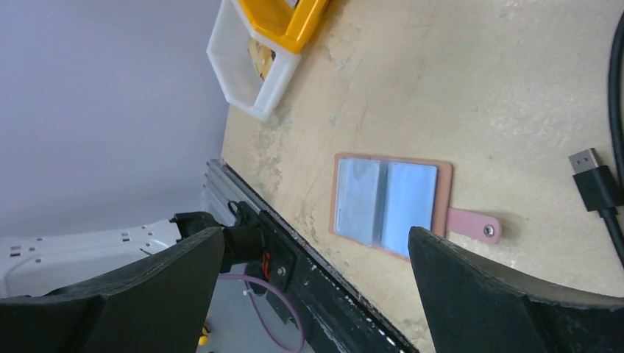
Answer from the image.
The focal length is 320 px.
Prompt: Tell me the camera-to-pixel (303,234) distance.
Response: 47.7 centimeters.

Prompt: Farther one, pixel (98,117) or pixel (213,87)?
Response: Pixel (213,87).

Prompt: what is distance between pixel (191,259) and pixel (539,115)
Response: 25.9 centimeters.

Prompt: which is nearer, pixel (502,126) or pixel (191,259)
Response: Pixel (191,259).

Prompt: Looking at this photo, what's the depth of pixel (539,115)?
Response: 24.0 centimeters.

